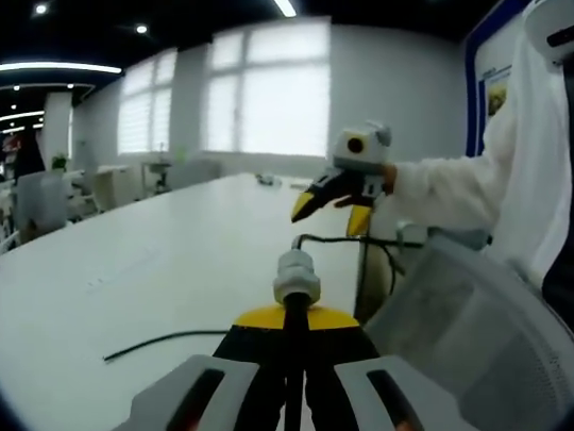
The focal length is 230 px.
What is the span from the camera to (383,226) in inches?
95.21

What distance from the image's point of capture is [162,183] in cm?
279.5

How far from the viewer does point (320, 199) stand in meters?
0.29

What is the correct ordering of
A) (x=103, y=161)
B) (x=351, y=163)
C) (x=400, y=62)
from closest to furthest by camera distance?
(x=351, y=163) → (x=400, y=62) → (x=103, y=161)

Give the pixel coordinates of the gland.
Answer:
(297, 276)

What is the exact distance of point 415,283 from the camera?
0.28 m

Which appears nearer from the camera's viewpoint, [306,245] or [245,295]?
[245,295]

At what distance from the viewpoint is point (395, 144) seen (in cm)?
208.1

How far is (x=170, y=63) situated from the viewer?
8.274ft

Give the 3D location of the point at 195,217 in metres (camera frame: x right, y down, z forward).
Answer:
(-0.407, 0.013, 0.941)

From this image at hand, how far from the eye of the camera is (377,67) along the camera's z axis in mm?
1877

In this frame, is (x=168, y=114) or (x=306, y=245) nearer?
(x=306, y=245)

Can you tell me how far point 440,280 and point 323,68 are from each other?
250.3 cm

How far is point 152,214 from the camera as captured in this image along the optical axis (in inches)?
36.64

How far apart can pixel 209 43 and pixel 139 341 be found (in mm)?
3361

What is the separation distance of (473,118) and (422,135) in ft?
2.09

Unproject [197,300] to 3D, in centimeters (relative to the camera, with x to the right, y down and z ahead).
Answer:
(-19.7, 18.8, 44.2)

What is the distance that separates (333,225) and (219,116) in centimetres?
234.5
